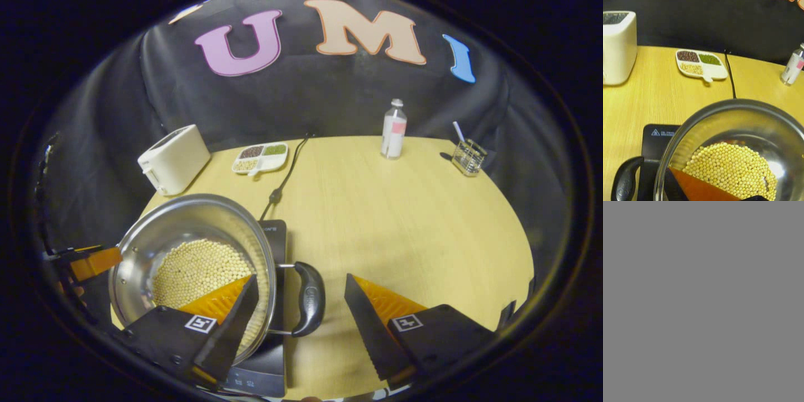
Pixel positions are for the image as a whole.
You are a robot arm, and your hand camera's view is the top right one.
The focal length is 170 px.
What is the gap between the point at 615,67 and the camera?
1.099 feet

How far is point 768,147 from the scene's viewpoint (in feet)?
0.94

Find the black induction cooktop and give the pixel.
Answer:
(661, 136)

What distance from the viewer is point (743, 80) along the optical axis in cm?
57.2

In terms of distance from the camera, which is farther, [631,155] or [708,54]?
[708,54]

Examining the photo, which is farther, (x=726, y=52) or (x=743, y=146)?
(x=726, y=52)

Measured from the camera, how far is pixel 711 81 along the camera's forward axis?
0.50 meters

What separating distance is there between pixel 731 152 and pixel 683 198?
181 millimetres

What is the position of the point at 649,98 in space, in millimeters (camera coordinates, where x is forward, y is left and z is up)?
(379, 124, 5)

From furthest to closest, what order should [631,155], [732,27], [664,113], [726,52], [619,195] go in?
[726,52]
[732,27]
[664,113]
[631,155]
[619,195]

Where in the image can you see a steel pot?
(743, 125)

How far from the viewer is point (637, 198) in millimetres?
172

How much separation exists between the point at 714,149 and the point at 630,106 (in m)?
0.21

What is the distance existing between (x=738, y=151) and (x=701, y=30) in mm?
522

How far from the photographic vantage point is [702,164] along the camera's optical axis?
0.24m

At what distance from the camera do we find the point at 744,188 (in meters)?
0.23

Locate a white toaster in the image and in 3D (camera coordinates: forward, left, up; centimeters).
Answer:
(606,46), at (28.9, 19.0, 13.1)

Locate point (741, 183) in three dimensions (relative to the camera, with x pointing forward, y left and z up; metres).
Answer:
(0.233, -0.074, -0.140)

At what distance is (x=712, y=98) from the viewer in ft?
1.47

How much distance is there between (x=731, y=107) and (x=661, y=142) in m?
0.12
